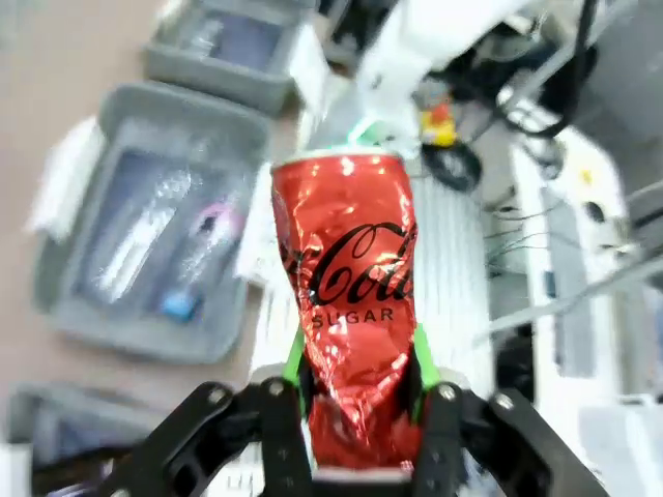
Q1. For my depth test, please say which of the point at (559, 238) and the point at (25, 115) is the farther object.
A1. The point at (559, 238)

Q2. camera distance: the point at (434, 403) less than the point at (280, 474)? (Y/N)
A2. N

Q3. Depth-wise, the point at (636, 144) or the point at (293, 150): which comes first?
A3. The point at (293, 150)

